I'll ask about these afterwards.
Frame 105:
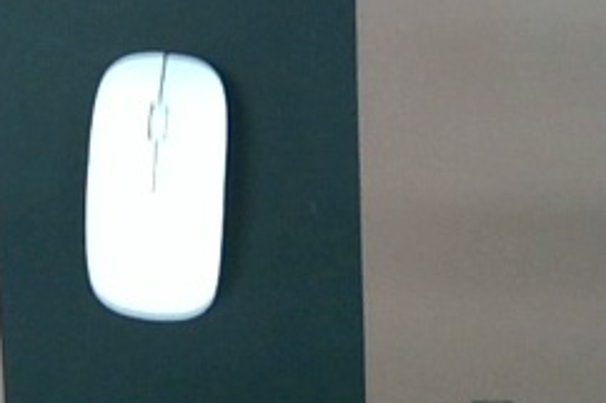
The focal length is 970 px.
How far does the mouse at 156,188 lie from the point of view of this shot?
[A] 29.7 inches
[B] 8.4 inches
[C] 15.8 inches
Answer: [C]
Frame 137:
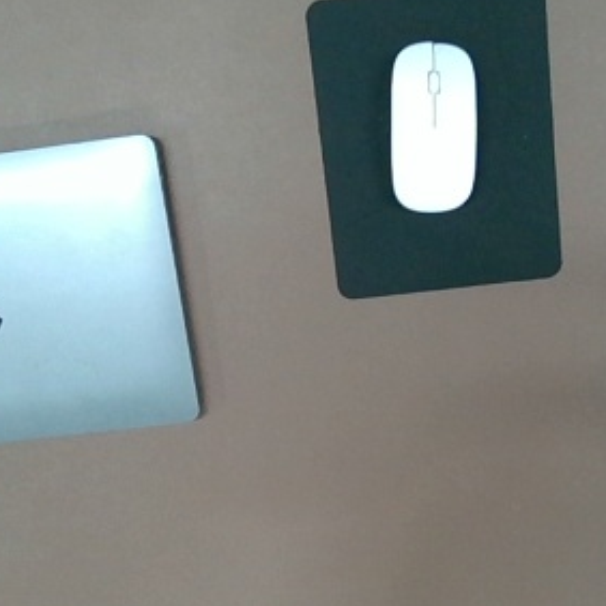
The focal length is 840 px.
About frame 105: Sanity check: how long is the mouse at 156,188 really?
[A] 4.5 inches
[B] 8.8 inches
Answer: [A]
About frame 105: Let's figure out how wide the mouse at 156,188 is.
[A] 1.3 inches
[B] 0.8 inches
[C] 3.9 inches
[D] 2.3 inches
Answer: [D]
